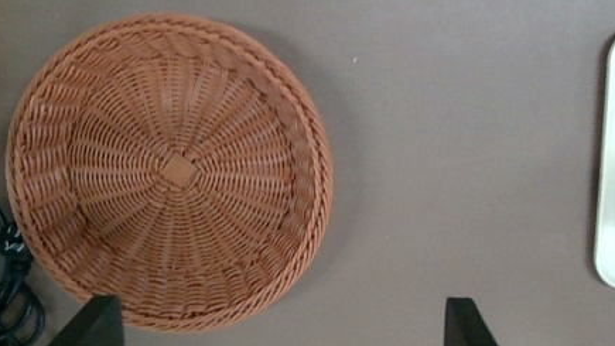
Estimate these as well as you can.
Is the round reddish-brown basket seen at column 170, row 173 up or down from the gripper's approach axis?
down
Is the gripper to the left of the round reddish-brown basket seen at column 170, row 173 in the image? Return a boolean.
false
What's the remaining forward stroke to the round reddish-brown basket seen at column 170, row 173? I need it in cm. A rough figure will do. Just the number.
36
